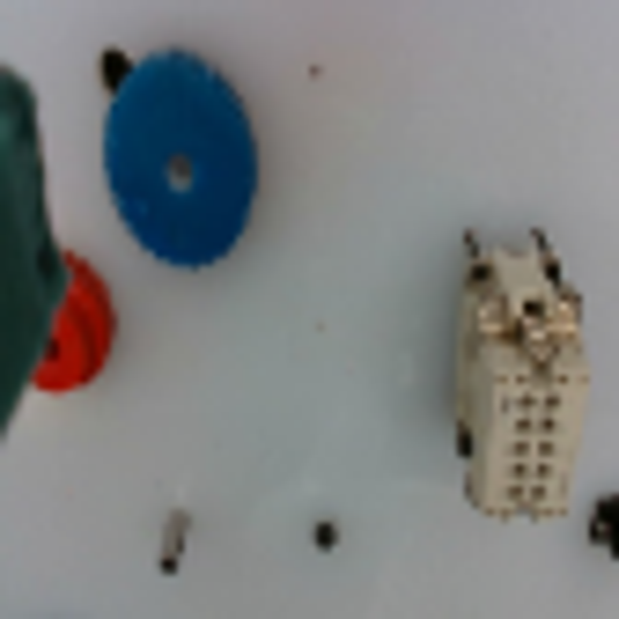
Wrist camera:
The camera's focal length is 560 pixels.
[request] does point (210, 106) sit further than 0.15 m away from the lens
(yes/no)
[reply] yes
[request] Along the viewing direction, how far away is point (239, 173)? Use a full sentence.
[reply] From where the picture was taken, point (239, 173) is about 0.321 m away.
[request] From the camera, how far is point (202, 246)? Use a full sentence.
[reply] The photo places point (202, 246) at a depth of 0.338 m.
